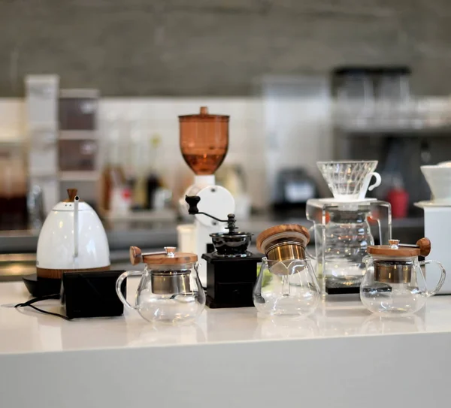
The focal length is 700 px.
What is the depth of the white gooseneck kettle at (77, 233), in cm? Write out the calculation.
Edge pixels: (72, 188), (72, 270)
Physical span ~ 17.6 cm
Apparent span = 270 - 188 = 82 px
Depth = focal length * physical span / apparent span = 700 * 17.6 / 82 = 150.2 cm
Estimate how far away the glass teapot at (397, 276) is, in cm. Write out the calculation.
Edge pixels: (362, 277), (445, 277)
Physical span ~ 15.7 cm
Apparent span = 445 - 362 = 83 px
Depth = focal length * physical span / apparent span = 700 * 15.7 / 83 = 132.4 cm
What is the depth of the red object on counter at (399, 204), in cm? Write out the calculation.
Edge pixels: (397, 187), (397, 218)
Physical span ~ 19.4 cm
Apparent span = 218 - 187 = 31 px
Depth = focal length * physical span / apparent span = 700 * 19.4 / 31 = 438.1 cm
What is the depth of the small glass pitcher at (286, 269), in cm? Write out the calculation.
Edge pixels: (286, 224), (286, 316)
Physical span ~ 17.4 cm
Apparent span = 316 - 224 = 92 px
Depth = focal length * physical span / apparent span = 700 * 17.4 / 92 = 132.4 cm
